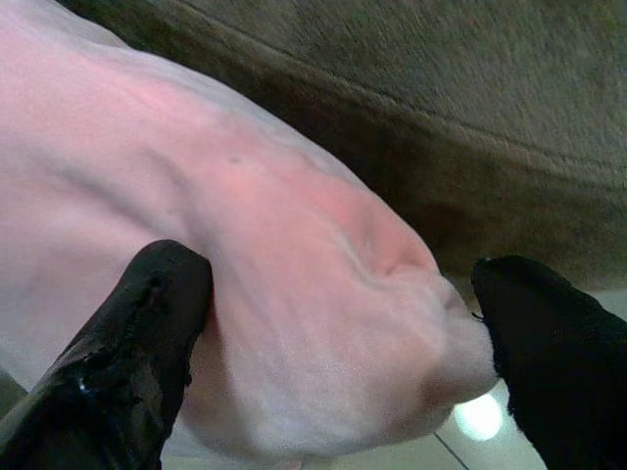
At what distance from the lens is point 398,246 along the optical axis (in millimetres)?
94

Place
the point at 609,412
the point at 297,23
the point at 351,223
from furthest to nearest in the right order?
the point at 297,23 → the point at 351,223 → the point at 609,412

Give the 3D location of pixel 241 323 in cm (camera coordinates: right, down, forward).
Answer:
(-1.6, 2.0, 8.6)

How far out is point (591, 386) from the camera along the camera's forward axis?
6.5 cm

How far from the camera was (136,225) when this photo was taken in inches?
3.87

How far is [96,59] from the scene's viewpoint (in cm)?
10.7

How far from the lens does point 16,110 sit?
0.332 feet

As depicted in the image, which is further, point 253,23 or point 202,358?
point 253,23

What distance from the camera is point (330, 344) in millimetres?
78

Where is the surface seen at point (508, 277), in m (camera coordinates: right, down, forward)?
(0.044, 0.010, 0.088)

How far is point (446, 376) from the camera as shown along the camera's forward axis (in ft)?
0.260

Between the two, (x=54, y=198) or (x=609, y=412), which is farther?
(x=54, y=198)

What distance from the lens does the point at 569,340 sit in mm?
70

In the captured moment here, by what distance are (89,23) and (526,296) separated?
5.97 inches

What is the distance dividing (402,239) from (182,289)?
5.1 centimetres

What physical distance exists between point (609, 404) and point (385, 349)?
0.036 m

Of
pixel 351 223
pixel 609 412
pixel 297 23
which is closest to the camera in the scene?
pixel 609 412

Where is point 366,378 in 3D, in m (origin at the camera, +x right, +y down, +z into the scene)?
(0.010, 0.028, 0.076)

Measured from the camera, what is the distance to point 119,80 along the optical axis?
102mm

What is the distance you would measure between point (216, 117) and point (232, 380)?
0.206ft

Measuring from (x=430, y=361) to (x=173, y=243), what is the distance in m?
0.061

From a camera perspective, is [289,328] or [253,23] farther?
[253,23]

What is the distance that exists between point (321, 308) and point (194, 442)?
54 mm
